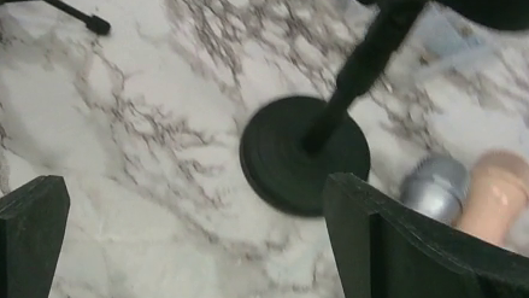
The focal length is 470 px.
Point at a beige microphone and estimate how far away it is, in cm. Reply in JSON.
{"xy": [501, 175], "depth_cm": 36.5}
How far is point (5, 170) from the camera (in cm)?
36.4
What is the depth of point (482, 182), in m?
0.367
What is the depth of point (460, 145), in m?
0.428
